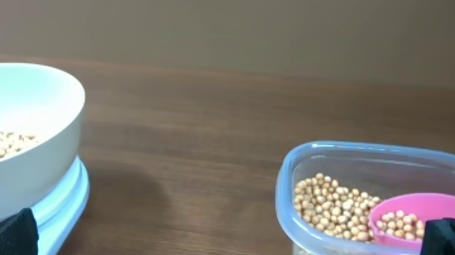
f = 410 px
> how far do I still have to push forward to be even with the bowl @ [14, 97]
The bowl @ [14, 97]: 26.7cm.
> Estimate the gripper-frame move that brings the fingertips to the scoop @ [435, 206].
The gripper should go 15.0cm to the right, 13.9cm down and 17.2cm forward.
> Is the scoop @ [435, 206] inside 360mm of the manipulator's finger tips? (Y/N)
Y.
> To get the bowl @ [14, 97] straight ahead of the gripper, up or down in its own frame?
In the gripper's own frame, the vertical direction toward the bowl @ [14, 97] is down.
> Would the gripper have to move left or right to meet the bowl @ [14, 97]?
left
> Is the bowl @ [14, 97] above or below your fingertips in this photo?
In the photo, the bowl @ [14, 97] is above the fingertips.
